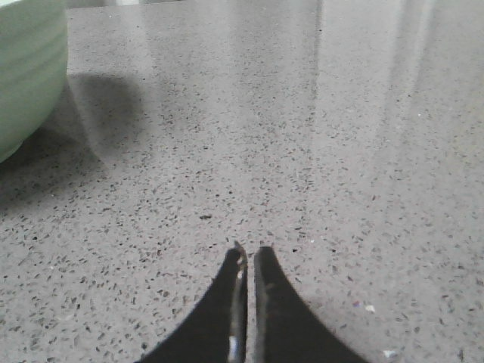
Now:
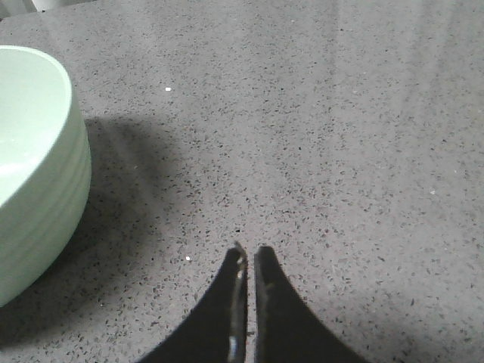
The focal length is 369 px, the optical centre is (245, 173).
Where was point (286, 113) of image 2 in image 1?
[263, 76]
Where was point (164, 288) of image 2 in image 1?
[122, 185]
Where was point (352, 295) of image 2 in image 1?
[313, 192]
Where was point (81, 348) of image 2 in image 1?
[22, 226]
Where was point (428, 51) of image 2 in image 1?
[397, 44]
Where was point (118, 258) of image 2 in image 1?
[78, 163]
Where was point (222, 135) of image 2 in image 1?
[201, 88]
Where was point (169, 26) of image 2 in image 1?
[162, 23]
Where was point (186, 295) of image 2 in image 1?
[144, 190]
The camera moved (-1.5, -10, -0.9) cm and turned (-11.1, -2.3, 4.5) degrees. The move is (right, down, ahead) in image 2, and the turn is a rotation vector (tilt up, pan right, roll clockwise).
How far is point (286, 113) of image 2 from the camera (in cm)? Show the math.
Same point in image 1: (263, 76)
Lens distortion: small
With the camera's turn undone = (263, 76) rotated by (11.1, 2.3, -4.5) degrees = (269, -8)
Shift in y = -8 - 113 = -121 px
Pixels from centre = -8 - 173 = -181 px
Depth = (focal length * move down - pixels from centre * move ahead) / shift = (369 * (-10) - (-181) * (-0.9)) / (-121) = (-3690 - 162.9) / (-121) = -3852.9 / (-121) = 31.8 cm
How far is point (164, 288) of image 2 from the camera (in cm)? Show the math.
Same point in image 1: (122, 185)
Lens distortion: small
With the camera's turn undone = (122, 185) rotated by (11.1, 2.3, -4.5) degrees = (136, 122)
Shift in y = 122 - 288 = -166 px
Pixels from centre = 122 - 173 = -51 px
Depth = (focal length * move down - pixels from centre * move ahead) / shift = (369 * (-10) - (-51) * (-0.9)) / (-166) = (-3690 - 45.9) / (-166) = -3735.9 / (-166) = 22.5 cm
